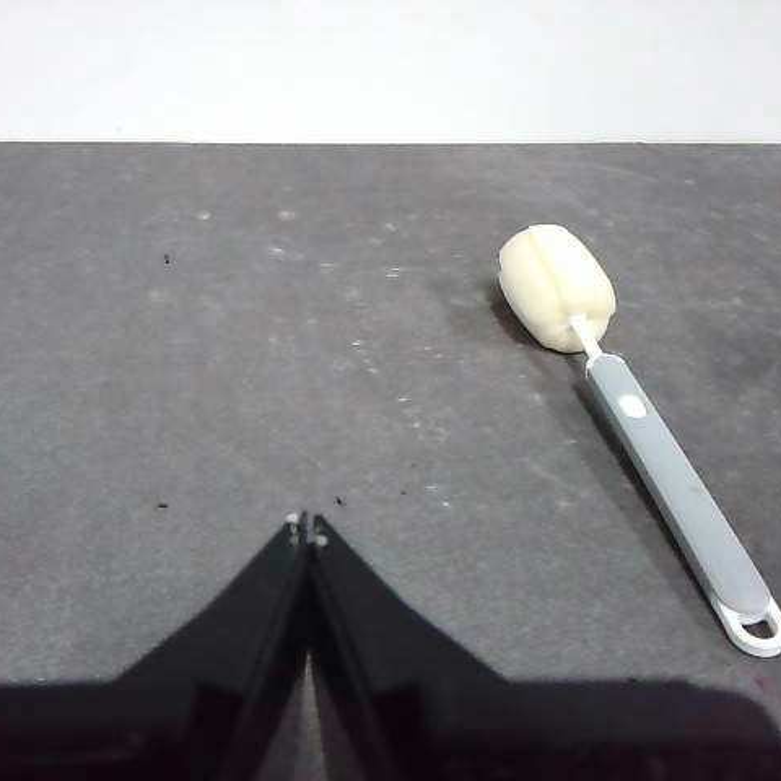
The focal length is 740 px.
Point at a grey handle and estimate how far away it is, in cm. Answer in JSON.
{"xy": [705, 536], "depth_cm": 28.2}
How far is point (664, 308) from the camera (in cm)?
47.9
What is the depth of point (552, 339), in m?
0.416
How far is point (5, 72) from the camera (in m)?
0.686
